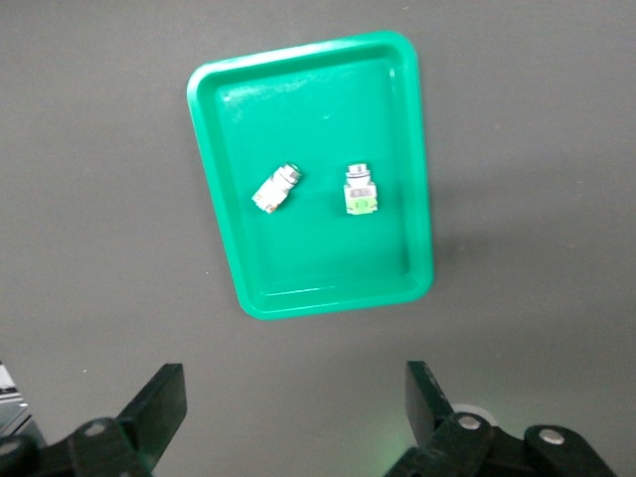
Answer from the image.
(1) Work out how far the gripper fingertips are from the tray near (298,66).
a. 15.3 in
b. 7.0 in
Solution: a. 15.3 in
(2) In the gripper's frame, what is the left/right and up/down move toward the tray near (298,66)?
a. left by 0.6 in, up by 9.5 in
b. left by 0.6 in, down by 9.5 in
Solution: a. left by 0.6 in, up by 9.5 in
